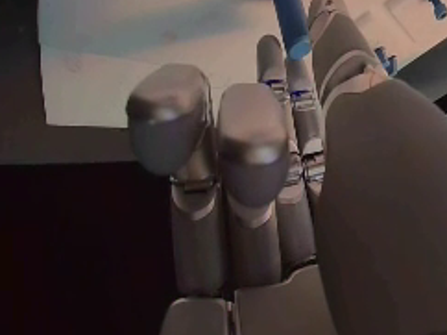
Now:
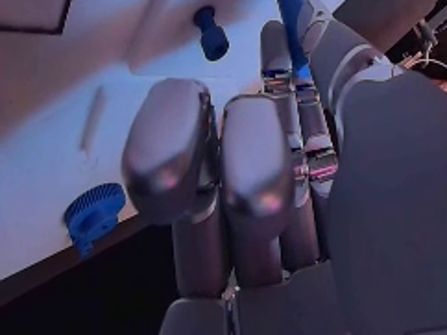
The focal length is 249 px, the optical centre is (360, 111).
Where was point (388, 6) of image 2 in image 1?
out of view
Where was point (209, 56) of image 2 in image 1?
[438, 17]
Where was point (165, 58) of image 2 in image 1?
[403, 11]
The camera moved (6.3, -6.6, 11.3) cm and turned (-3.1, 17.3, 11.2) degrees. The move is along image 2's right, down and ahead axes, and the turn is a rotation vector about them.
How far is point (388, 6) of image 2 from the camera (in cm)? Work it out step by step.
Match in image 1: out of view, so can't triangulate
Estimated depth: about 36.2 cm
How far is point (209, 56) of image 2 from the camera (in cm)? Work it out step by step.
Match in image 1: (438, 17)
Lens distortion: too large to triangulate
Estimated depth: about 10.8 cm
